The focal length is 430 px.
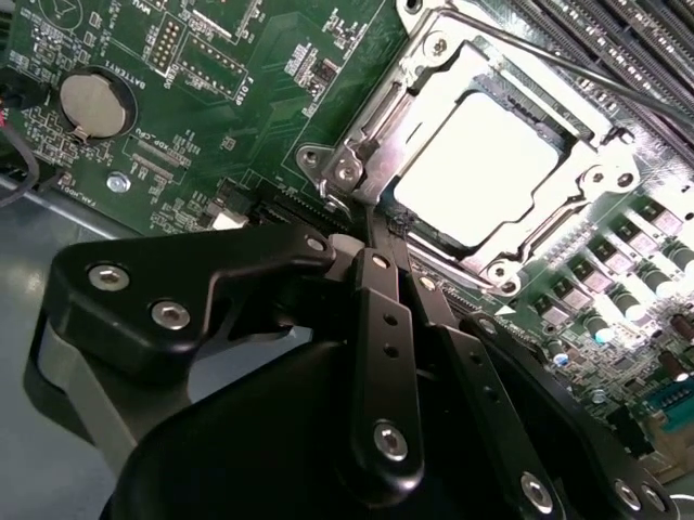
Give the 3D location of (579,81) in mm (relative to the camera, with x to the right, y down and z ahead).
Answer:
(72, -54, 131)

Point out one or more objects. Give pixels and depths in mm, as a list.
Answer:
- chip (478,161): 138 mm
- metal cover (587,178): 141 mm
- socket (374,120): 134 mm
- lever (563,65): 126 mm

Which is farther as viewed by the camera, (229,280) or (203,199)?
(203,199)

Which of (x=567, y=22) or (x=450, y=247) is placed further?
(x=450, y=247)

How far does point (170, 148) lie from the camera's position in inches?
5.77

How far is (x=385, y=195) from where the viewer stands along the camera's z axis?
5.82 inches

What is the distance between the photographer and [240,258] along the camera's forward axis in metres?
0.092

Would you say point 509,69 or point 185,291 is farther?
point 509,69

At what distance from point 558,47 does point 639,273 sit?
0.097 m

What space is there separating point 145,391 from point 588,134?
5.80 inches

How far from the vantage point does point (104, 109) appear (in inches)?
5.27

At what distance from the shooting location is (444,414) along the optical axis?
8.3cm

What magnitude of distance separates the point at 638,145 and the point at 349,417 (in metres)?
0.139

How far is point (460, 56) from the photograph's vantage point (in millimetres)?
123

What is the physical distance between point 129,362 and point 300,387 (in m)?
0.028

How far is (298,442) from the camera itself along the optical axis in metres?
0.065

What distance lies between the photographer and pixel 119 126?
0.137m

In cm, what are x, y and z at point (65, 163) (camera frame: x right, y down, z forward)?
(-9.9, -3.3, 15.0)
